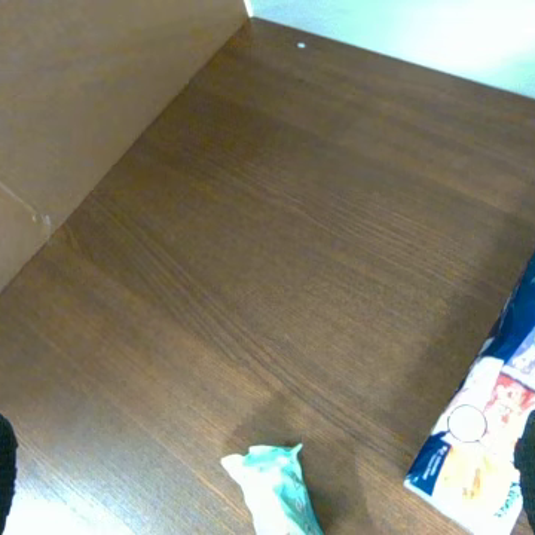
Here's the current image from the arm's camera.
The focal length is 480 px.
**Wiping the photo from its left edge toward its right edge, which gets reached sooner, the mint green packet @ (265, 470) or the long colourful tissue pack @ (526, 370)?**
The mint green packet

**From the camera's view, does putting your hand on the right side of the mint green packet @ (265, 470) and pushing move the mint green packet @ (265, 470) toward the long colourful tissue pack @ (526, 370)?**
No

